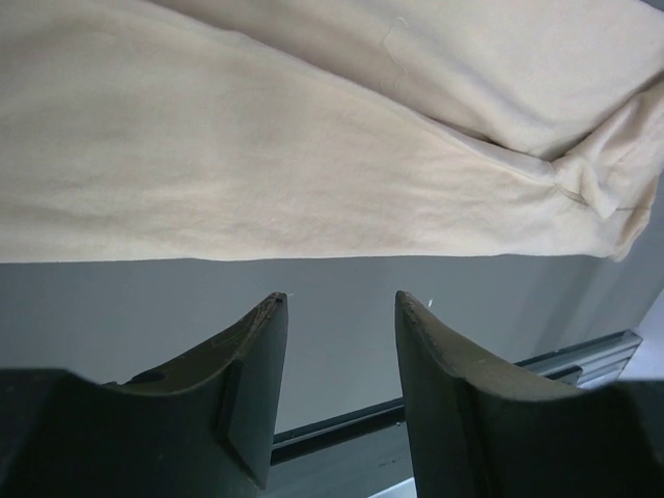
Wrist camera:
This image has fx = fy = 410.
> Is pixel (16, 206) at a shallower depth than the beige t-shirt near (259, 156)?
yes
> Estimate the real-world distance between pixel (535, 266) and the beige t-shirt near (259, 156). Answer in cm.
32.6
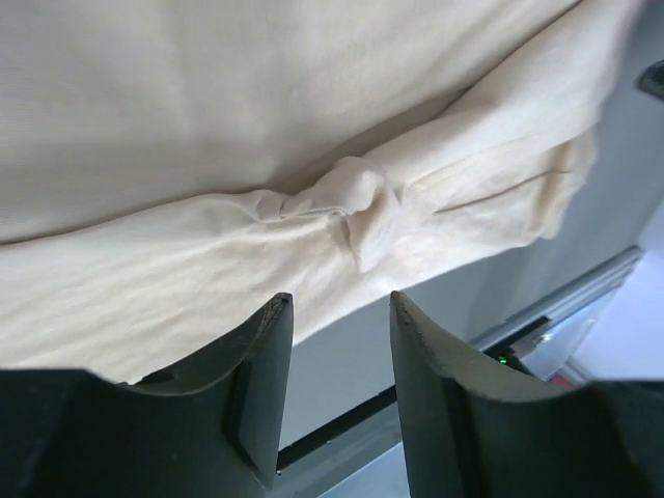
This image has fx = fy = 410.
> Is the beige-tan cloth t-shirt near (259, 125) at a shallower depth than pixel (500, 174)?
yes
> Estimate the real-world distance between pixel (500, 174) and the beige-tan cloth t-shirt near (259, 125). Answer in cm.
15.1
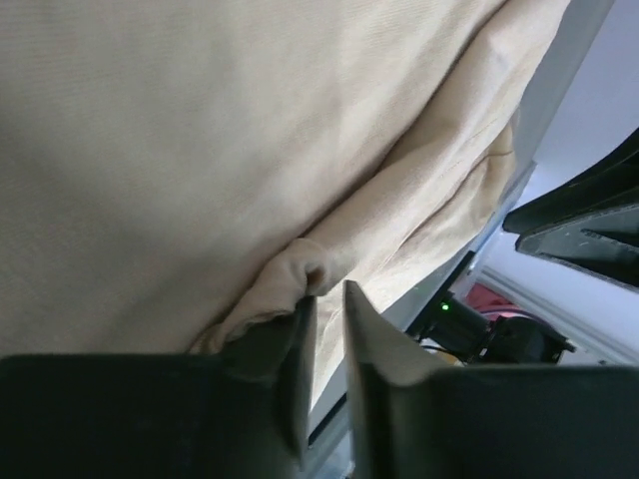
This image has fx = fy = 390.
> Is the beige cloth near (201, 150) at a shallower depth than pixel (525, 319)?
yes
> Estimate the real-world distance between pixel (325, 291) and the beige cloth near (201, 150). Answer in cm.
7.0
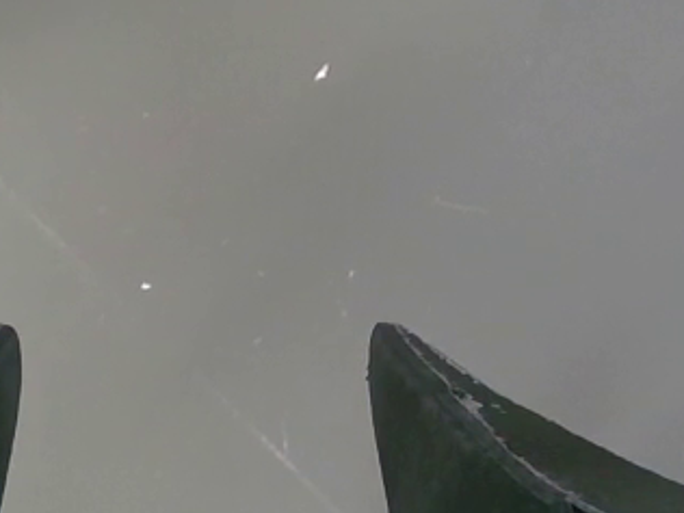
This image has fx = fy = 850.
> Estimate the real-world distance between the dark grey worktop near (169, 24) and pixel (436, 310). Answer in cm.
15.2
